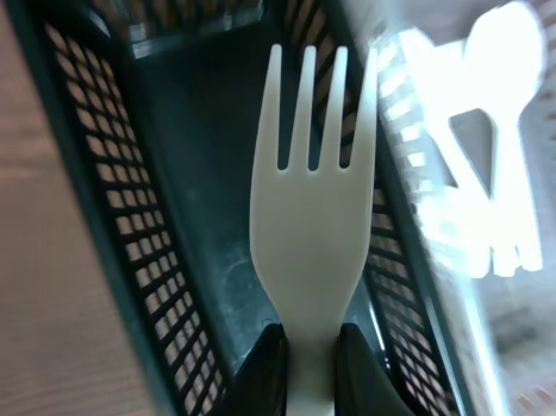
<question>Say the depth of the surface at (5, 92). [cm] Just the number.</question>
<answer>23.1</answer>
<question>Say the depth of the surface at (398, 332). [cm] Just the number.</question>
<answer>20.7</answer>
<question>Say the depth of the surface at (245, 146). [cm] Just the number.</question>
<answer>23.2</answer>
<question>Say the depth of the surface at (133, 172). [cm] Just the number.</question>
<answer>19.5</answer>
